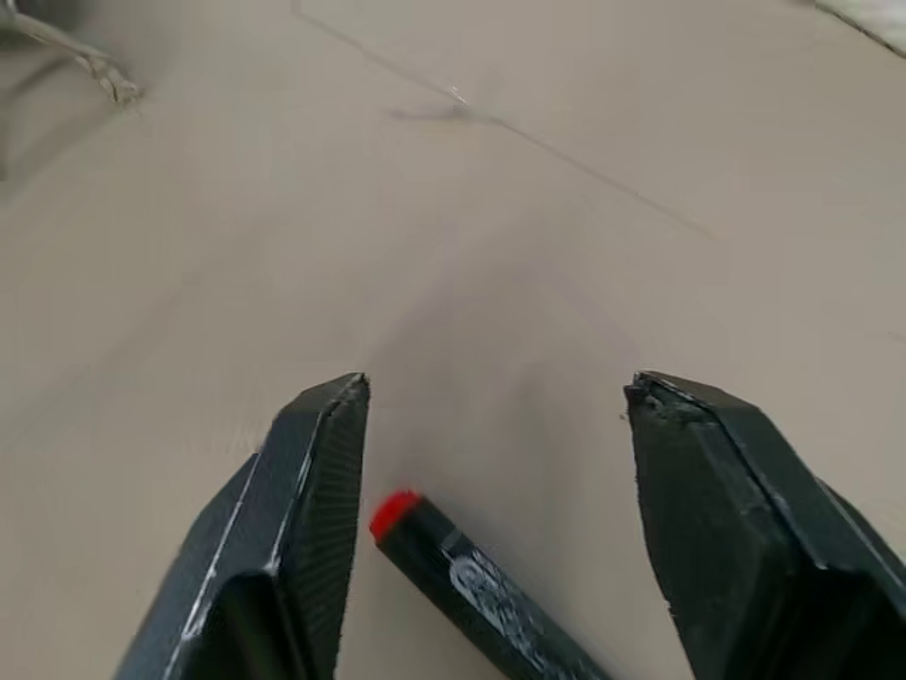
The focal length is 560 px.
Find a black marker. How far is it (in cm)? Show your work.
Pixel: (467, 587)
Edges: (459, 627), (508, 578)
Size in pixels = √((508 − 459)² + (627 − 578)²) = 69 px
Physical size ≈ 1.3 cm
Depth = focal length × physical size / size in pixels = 560 × 1.3 / 69 = 10.6 cm
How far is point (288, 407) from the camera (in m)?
0.077
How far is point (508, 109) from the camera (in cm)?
18.3
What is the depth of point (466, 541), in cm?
11.5
